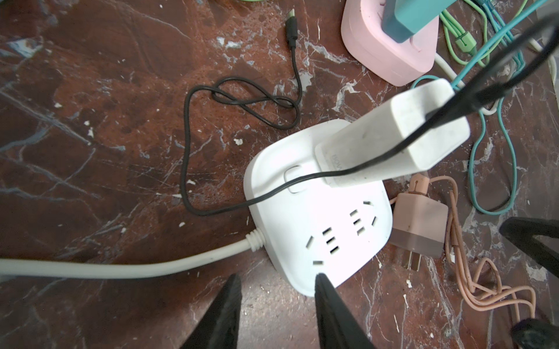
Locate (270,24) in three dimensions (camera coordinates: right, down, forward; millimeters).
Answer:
(-6, -118, 166)

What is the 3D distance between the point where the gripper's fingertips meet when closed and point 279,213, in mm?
37

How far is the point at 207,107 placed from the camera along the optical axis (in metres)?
0.140

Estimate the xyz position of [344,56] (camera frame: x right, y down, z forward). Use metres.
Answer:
(0.065, -0.107, 0.192)

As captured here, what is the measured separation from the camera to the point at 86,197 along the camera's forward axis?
0.363 feet

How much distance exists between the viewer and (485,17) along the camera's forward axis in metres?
0.298

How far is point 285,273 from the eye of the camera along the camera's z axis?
0.116 m

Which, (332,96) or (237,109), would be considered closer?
(237,109)

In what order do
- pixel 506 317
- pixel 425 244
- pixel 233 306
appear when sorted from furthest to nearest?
pixel 506 317, pixel 425 244, pixel 233 306

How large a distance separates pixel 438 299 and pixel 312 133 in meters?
0.217

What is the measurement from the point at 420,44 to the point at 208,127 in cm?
21.0

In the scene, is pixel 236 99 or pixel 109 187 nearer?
pixel 109 187

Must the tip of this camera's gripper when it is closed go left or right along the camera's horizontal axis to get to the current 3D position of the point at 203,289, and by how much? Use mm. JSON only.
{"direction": "left", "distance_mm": 48}

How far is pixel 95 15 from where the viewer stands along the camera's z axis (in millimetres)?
121

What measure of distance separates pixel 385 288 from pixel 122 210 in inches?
8.46

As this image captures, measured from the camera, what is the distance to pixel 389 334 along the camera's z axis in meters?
0.176

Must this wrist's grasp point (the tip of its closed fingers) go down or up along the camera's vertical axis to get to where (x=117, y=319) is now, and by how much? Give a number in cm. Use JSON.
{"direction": "down", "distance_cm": 2.5}

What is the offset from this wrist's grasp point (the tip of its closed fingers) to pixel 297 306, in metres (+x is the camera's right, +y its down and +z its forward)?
(0.015, 0.043, 0.054)

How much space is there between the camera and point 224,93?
14.1 centimetres

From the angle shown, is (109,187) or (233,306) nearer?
(233,306)

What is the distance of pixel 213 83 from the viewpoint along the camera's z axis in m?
0.144

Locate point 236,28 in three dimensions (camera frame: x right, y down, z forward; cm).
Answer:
(-3.3, -10.6, 15.4)

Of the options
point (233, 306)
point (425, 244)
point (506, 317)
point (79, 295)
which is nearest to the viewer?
point (233, 306)

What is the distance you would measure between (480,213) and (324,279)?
0.285 metres

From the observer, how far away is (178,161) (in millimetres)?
129

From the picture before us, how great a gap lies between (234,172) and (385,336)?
0.189 m

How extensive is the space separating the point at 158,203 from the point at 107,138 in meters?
0.046
